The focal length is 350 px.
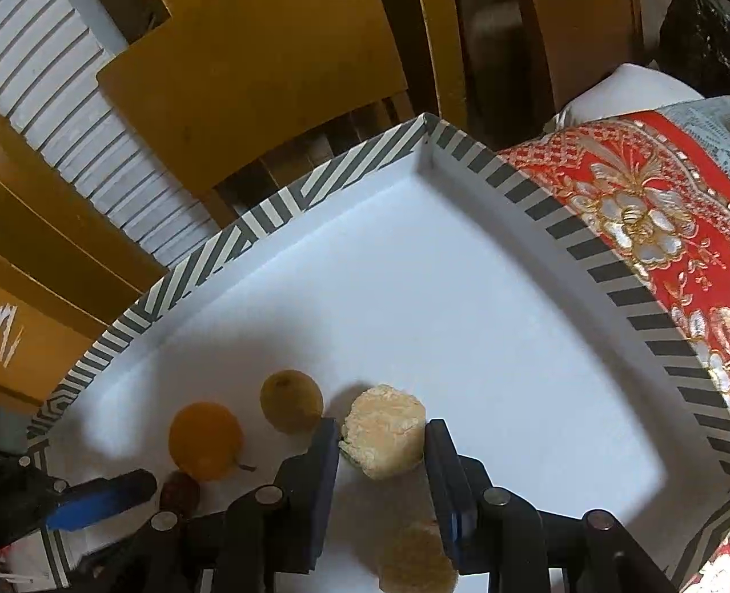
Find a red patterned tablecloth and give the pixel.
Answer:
(727, 309)

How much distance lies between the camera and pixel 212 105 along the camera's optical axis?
1.312ft

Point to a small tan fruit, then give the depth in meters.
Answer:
[291, 401], 0.125 meters

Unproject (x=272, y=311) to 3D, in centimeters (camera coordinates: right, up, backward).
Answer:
(-4.6, -0.7, -17.2)

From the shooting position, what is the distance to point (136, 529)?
0.132 m

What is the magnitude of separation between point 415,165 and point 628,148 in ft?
0.492

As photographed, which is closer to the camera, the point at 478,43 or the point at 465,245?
the point at 465,245

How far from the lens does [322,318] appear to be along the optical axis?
0.533ft

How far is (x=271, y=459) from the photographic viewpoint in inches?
5.35

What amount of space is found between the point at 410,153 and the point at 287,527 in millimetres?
176

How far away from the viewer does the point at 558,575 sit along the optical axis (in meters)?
0.085

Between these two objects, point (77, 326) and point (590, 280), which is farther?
point (77, 326)

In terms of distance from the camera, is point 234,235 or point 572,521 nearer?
point 572,521

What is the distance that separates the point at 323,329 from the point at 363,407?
5.1 centimetres

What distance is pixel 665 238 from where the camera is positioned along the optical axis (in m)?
0.138

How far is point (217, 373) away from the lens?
0.537ft

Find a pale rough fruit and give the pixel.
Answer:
(384, 438)

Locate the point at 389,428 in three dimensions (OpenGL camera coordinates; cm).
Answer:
(0.8, -4.4, -11.2)

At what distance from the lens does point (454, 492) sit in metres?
0.075

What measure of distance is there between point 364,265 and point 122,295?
1.966 ft
